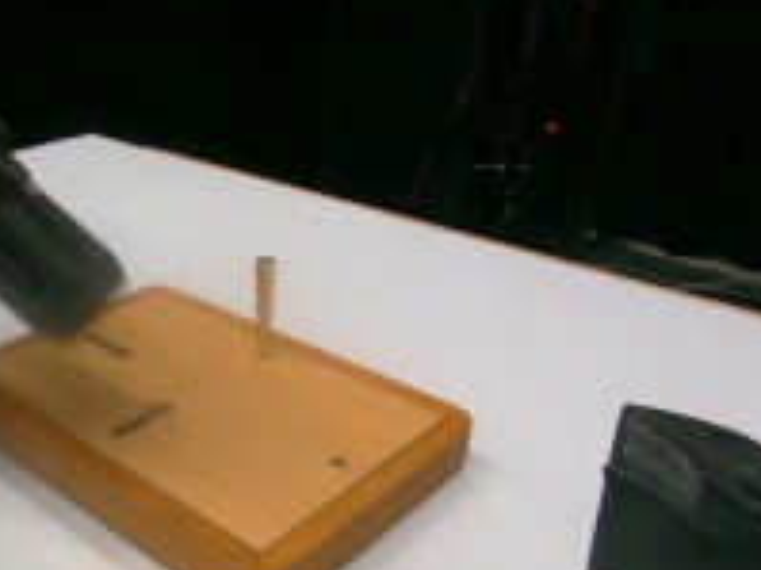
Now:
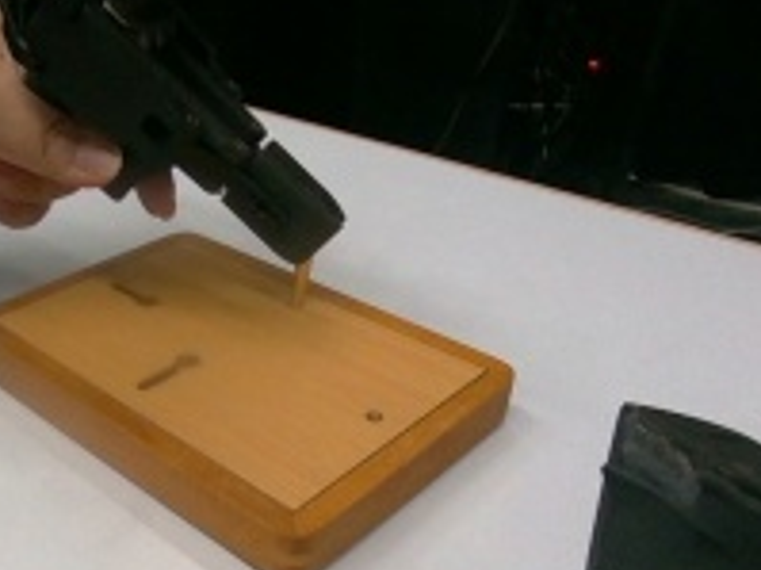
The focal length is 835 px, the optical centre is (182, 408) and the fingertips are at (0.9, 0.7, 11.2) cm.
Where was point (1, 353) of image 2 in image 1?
out of view
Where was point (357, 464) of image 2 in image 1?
[322, 507]
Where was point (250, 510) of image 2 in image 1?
[220, 552]
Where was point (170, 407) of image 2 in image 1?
[142, 453]
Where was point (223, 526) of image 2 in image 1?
[193, 567]
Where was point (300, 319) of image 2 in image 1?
[267, 369]
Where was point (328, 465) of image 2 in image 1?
[295, 509]
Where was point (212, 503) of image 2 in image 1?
[182, 545]
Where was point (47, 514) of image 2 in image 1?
[23, 558]
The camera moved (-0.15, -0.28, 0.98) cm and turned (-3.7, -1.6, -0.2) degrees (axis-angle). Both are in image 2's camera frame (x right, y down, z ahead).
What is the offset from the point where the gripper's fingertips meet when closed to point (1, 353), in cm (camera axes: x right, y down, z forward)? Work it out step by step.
Match in image 1: out of view, so can't triangulate
Depth ~ 31.6 cm
Right of the camera = (x - centre x) * depth / focal length = (1 - 182) * 31.6 / 835 = -6.8 cm
Down from the camera = (y - centre y) * depth / focal length = (353 - 408) * 31.6 / 835 = -2.1 cm
From the fingertips = (right, down, depth) - fingertips = (-6.8, -2.1, 31.6) - (0.9, 0.7, 11.2) = (-7.7, -2.8, 20.4) cm
Between the fingers? no
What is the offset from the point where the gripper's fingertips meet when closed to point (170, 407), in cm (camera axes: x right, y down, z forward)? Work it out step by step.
Match in image 1: (142, 453)
Lens distortion: small
Corrected for the turn = (142, 453) rotated by (3.7, 1.6, 0.2) degrees = (165, 399)
Shift in y = 399 - 407 = -8 px, too small to triangulate
Depth ~ 27.6 cm
Right of the camera = (x - centre x) * depth / focal length = (170 - 182) * 27.6 / 835 = -0.4 cm
Down from the camera = (y - centre y) * depth / focal length = (407 - 408) * 27.6 / 835 = 0.0 cm
From the fingertips = (right, down, depth) - fingertips = (-0.4, 0.0, 27.6) - (0.9, 0.7, 11.2) = (-1.3, -0.7, 16.4) cm
Between the fingers? no
